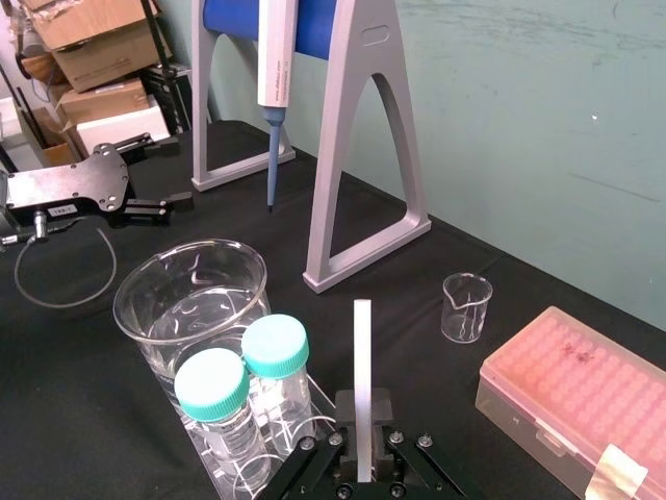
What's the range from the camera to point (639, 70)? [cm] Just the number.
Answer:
49.1
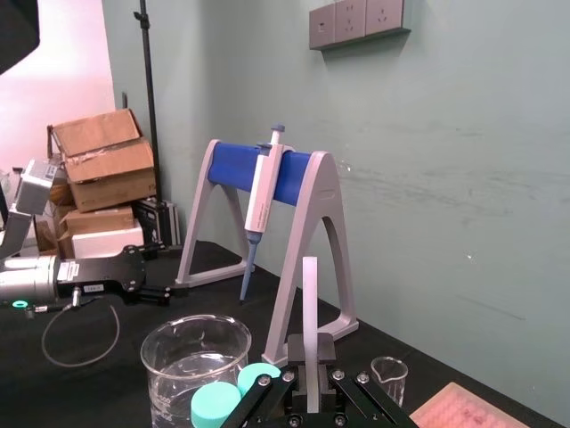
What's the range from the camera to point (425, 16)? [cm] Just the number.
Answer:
67.1
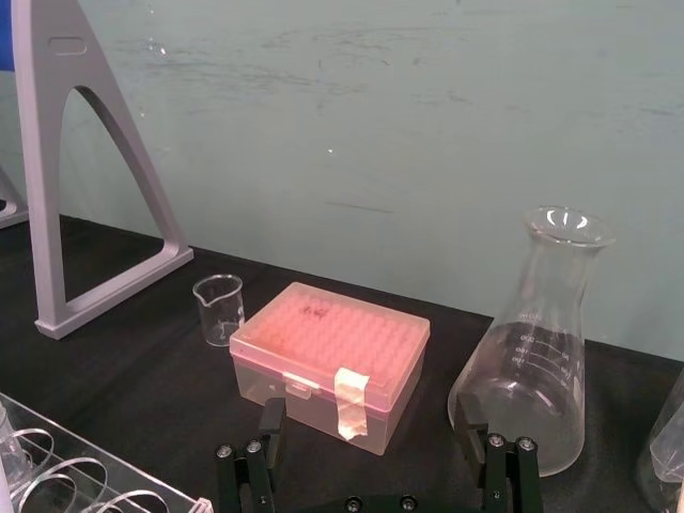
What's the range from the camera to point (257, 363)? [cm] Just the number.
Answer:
27.3
